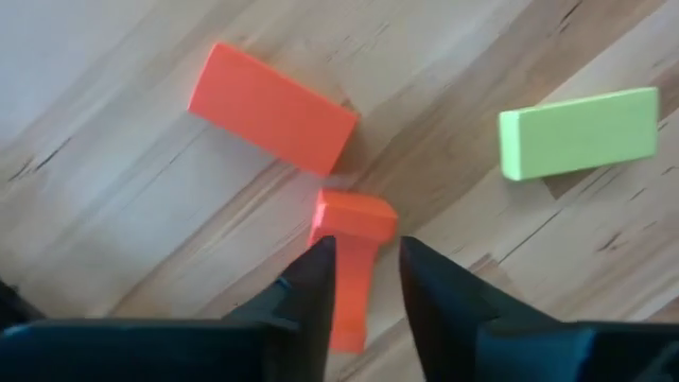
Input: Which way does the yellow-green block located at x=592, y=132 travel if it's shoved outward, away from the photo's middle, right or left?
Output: right
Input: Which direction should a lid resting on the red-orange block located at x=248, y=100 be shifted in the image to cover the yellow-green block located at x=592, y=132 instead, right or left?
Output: right
